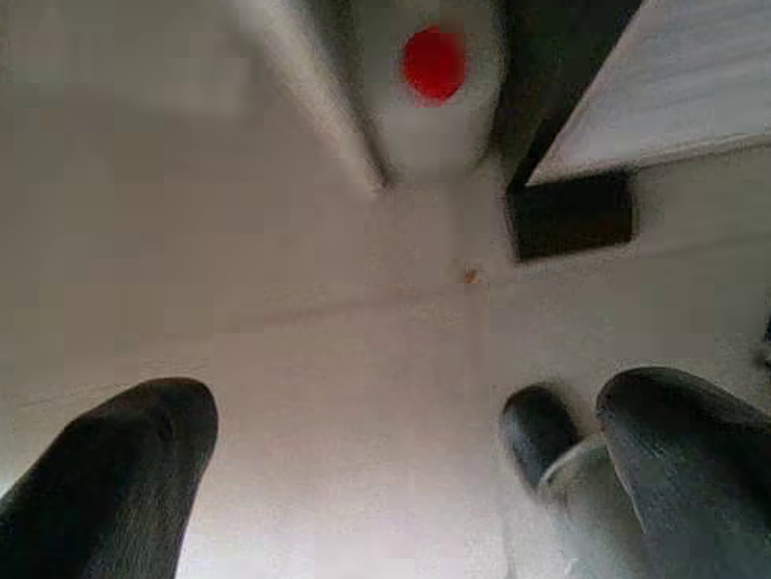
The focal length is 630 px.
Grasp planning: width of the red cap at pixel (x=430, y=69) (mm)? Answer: 41 millimetres
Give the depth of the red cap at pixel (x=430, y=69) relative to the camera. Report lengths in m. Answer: 0.384 metres
